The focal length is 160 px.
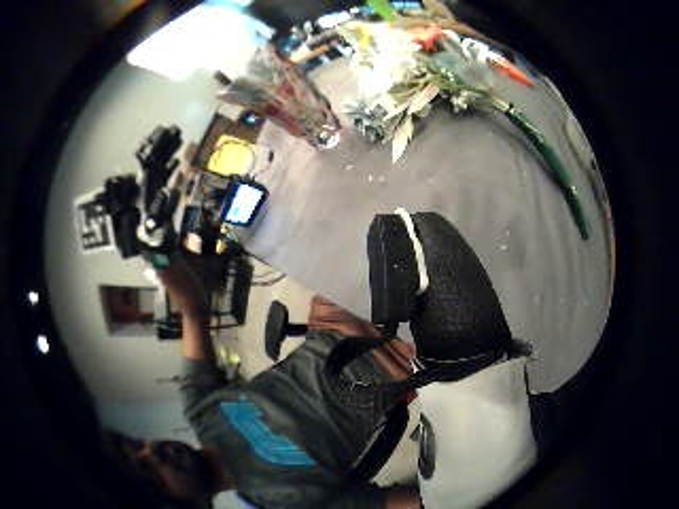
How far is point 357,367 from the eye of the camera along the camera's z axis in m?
0.296

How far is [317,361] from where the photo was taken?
0.321 metres

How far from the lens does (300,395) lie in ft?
0.836

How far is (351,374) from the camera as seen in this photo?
0.289 meters

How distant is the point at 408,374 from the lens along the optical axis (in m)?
0.269
